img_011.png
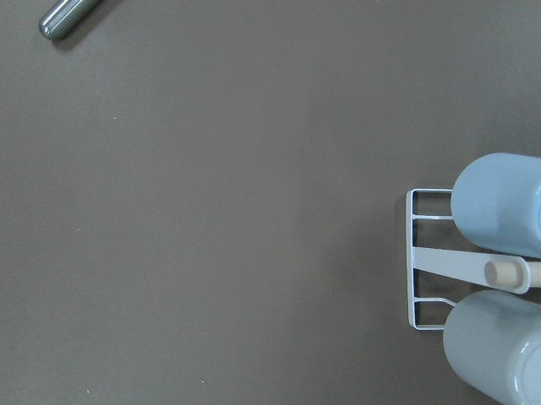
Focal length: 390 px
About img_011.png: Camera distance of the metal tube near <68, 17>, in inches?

15.3 inches

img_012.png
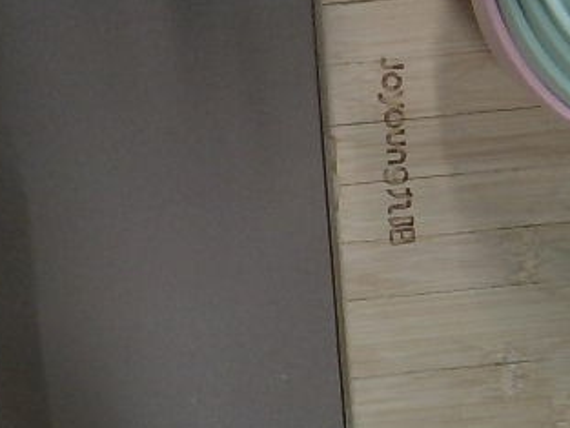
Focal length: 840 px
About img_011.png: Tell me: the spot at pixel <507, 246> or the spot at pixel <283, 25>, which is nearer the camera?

the spot at pixel <507, 246>

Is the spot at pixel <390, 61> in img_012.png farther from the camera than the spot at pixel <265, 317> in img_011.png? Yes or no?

no

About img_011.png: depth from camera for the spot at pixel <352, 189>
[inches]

15.2 inches

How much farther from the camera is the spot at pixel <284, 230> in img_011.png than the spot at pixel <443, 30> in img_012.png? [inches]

2.2 inches

